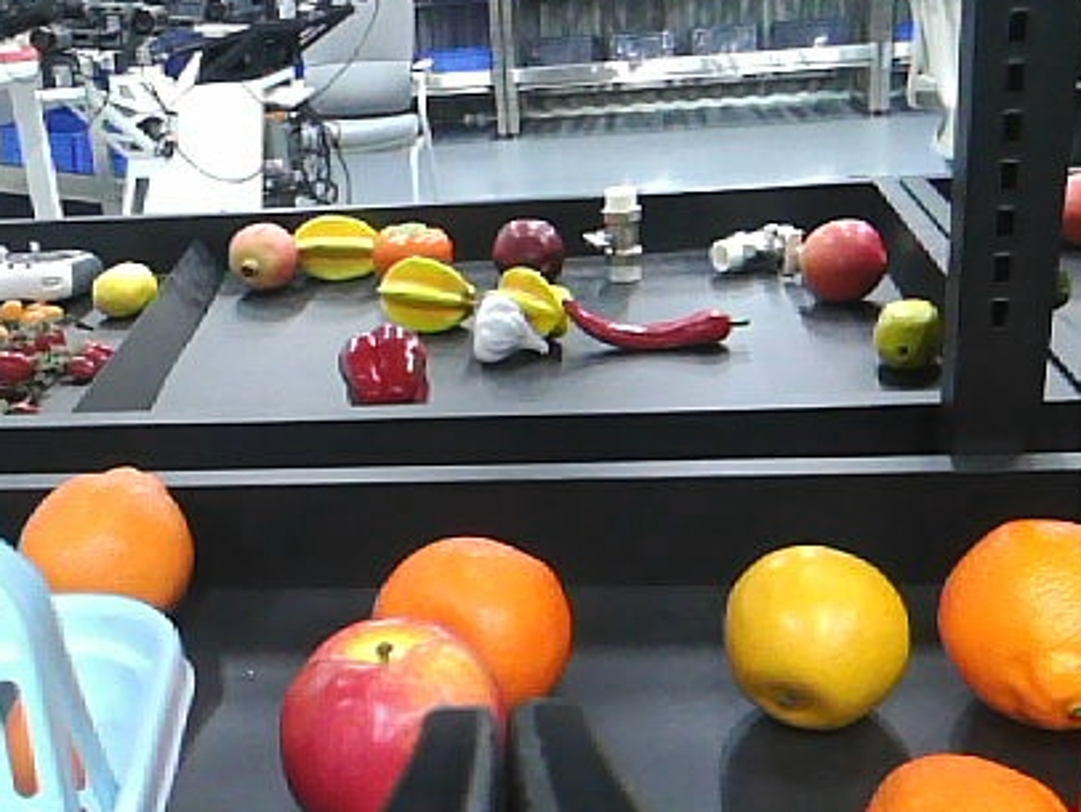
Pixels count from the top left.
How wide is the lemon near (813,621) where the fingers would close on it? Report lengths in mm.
83mm
